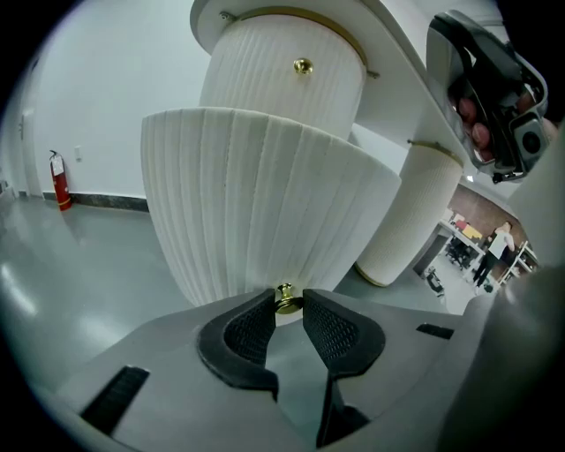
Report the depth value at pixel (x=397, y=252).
approximately 54.3 cm
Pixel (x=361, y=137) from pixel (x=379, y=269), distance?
approximately 77.1 cm
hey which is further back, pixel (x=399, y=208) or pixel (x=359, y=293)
pixel (x=359, y=293)
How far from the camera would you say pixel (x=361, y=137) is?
approximately 64.3 cm
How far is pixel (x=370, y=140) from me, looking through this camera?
approximately 65.8 cm
